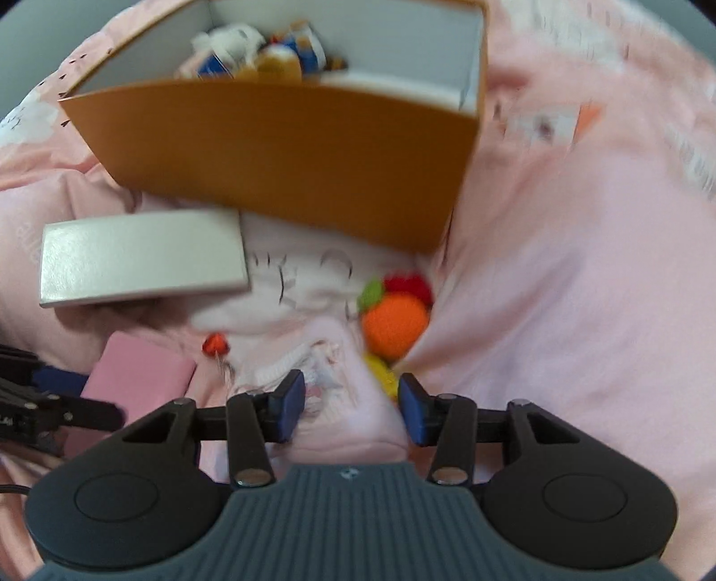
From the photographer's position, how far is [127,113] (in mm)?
152

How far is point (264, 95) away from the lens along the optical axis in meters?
0.128

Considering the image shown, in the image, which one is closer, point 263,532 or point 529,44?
point 263,532

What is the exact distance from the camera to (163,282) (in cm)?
19.6

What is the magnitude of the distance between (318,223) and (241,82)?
11.0 centimetres

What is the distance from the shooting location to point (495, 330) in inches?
5.77

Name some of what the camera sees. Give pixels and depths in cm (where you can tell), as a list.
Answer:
- white printed cloth (290,285): 23.1 cm
- pouch (344,402)
- crocheted orange fruit (394,324): 19.4 cm
- orange box (286,156): 16.4 cm

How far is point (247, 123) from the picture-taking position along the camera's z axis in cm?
14.6

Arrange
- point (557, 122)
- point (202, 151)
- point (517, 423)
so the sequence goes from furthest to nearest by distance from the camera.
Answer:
point (557, 122)
point (202, 151)
point (517, 423)

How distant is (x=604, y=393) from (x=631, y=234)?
69mm

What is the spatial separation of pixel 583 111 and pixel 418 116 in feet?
0.634

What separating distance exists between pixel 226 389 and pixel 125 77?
28.9 centimetres

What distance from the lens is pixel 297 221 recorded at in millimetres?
225

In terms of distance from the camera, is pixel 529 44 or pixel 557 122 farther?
pixel 529 44

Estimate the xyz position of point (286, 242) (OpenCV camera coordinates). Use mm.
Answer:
(-48, -43, 235)

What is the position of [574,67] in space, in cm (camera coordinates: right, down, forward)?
(24.1, -25.6, 23.4)

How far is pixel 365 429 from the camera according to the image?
0.110 meters

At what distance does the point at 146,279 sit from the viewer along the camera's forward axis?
19.1cm
